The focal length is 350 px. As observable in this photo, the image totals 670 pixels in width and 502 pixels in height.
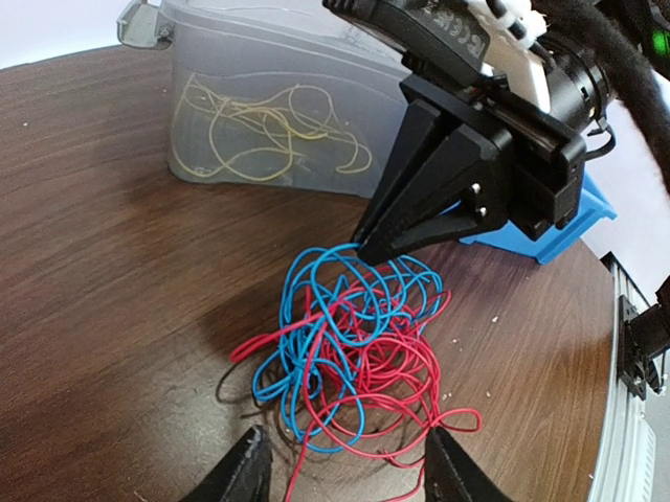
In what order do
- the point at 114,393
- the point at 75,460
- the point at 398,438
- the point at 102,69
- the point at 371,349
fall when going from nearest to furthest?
the point at 75,460 → the point at 114,393 → the point at 398,438 → the point at 371,349 → the point at 102,69

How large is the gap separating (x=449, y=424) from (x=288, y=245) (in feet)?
0.546

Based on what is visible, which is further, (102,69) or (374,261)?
(102,69)

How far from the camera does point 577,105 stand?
0.133 meters

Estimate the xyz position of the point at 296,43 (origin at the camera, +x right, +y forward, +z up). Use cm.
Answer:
(-2.5, 16.0, 11.5)

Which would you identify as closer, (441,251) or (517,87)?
(517,87)

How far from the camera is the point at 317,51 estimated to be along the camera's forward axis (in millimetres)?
168

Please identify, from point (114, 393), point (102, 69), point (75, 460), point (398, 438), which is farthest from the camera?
point (102, 69)

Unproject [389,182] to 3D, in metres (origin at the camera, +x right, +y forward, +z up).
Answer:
(0.021, 0.159, 0.037)

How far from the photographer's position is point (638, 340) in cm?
36.7

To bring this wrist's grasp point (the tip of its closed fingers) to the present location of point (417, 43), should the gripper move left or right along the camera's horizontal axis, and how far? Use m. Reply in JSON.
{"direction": "right", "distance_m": 0.020}

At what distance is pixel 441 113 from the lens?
0.146 metres

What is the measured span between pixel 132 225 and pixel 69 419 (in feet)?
0.417

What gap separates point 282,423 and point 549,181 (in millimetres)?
175

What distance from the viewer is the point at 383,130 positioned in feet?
0.794

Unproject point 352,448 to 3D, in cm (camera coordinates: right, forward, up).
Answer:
(0.4, 16.4, -9.6)

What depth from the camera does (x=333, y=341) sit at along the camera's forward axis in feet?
0.598

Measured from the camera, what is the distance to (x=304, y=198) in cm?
28.4

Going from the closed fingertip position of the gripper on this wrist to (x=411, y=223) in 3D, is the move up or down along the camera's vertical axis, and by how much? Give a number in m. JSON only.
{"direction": "up", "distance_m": 0.070}

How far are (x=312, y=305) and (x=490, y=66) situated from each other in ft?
0.532

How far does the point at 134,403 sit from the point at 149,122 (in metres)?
0.235

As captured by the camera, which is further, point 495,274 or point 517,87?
point 495,274

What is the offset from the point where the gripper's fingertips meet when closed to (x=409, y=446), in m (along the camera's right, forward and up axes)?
(0.038, 0.096, -0.057)

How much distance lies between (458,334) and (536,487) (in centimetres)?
14.2

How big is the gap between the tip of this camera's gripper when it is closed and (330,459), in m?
0.094

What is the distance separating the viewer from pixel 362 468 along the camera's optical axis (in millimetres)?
173

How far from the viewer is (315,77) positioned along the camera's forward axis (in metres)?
0.189
